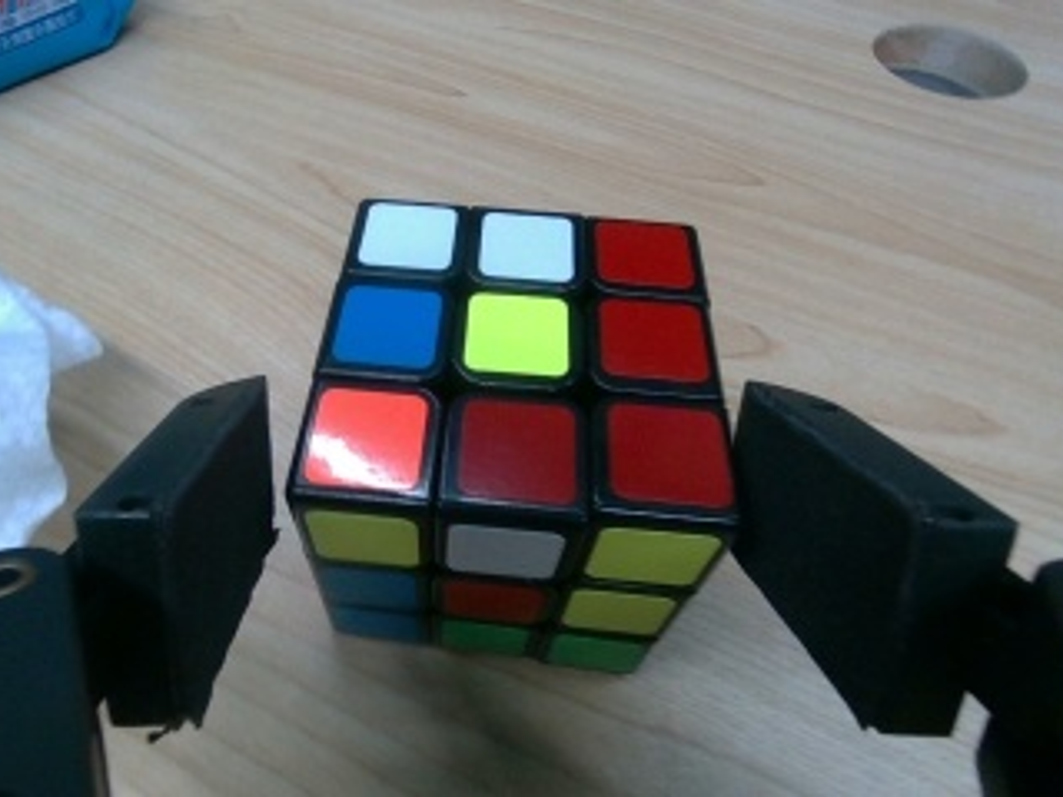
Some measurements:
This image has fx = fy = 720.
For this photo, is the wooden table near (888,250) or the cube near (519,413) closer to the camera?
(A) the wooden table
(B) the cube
B
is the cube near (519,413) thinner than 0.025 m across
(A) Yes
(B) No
B
